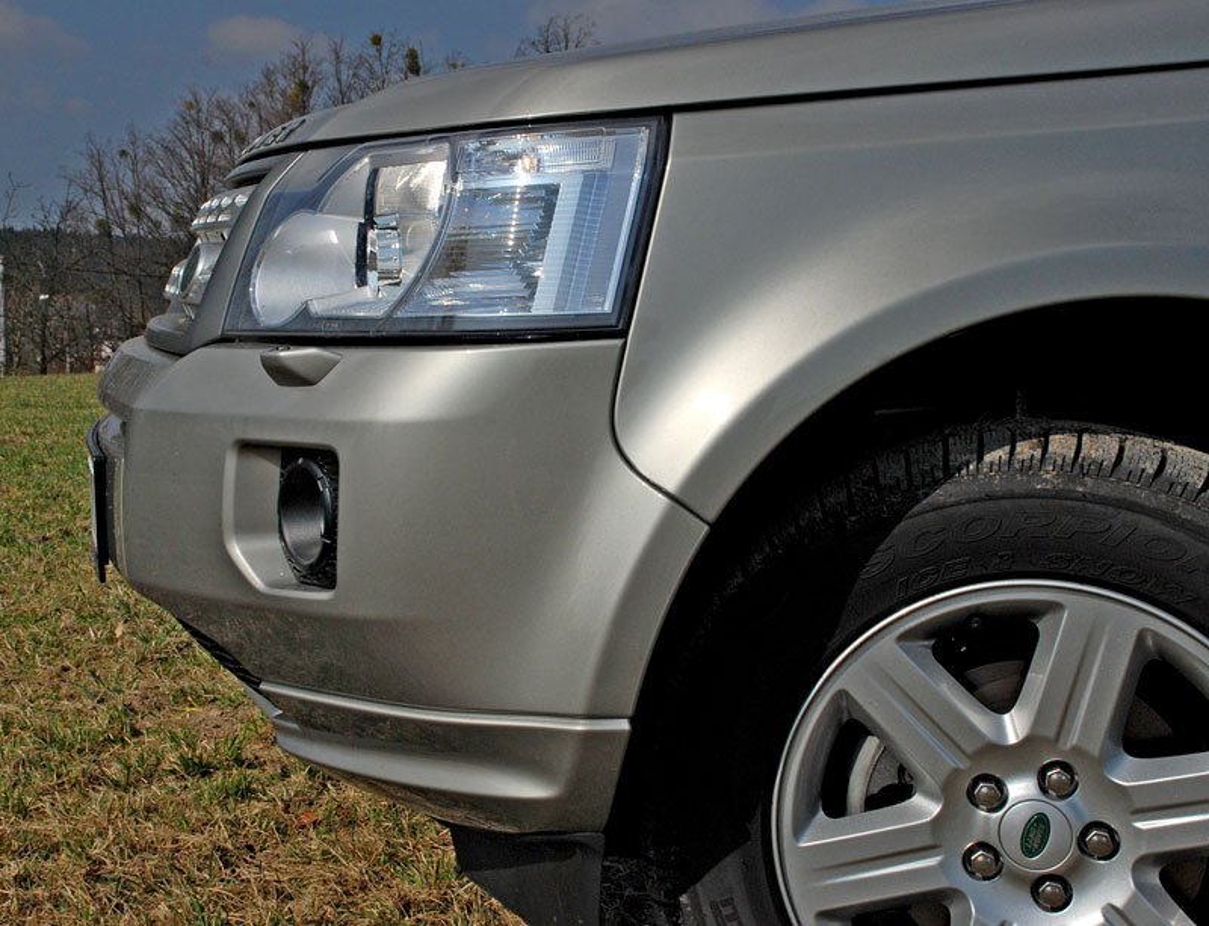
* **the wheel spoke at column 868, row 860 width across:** 0.1 m.
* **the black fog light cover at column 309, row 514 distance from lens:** 1.7 m.
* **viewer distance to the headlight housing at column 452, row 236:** 1.6 m.
